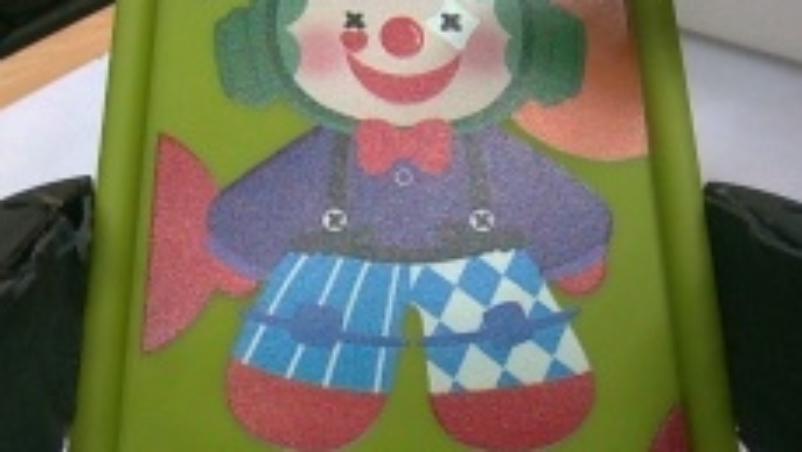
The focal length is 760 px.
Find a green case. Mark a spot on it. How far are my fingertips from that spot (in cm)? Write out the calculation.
Where the fingertips would meet: at (387, 251), depth: about 11.4 cm
Green case: at (408, 429), depth: about 8.1 cm
Forward = object depth - fingertip depth = 8.1 - 11.4 = -3.3 cm
Right of the fingertips: about 0.0 cm
Down from the fingertips: about 1.7 cm
Straight-line distance = sqrt(forward^2 + right^2 + down^2) = sqrt((-3.3)^2 + 0.0^2 + 1.7^2) = 3.7 cm
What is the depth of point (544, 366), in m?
0.08
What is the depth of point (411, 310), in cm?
8.4
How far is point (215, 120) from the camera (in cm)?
9.1
